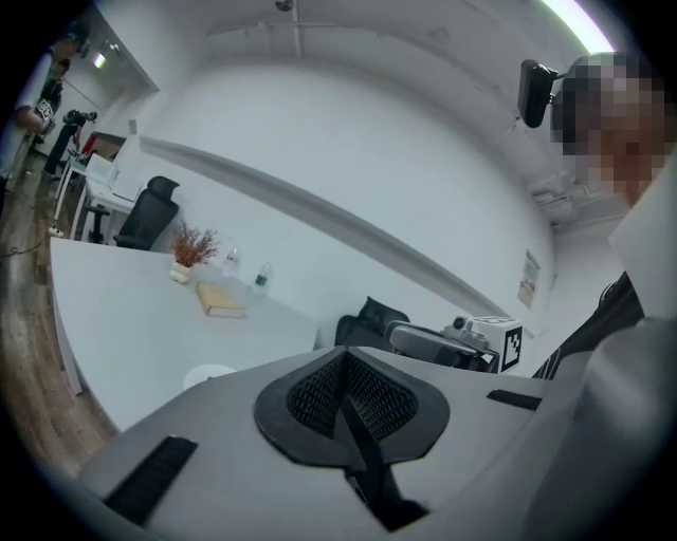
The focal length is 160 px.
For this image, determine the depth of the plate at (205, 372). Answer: 26.4 centimetres
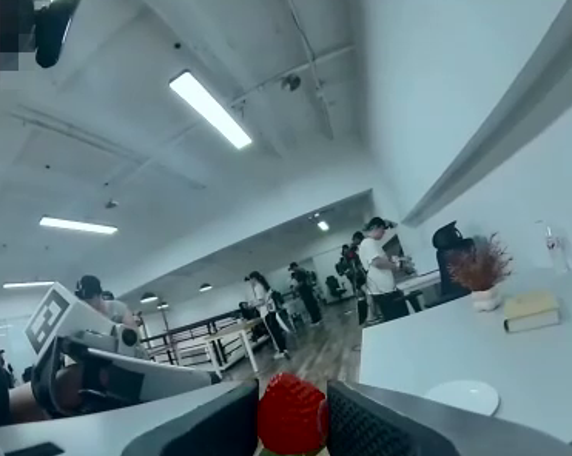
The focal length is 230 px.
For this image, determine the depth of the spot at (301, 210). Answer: 361.9 centimetres
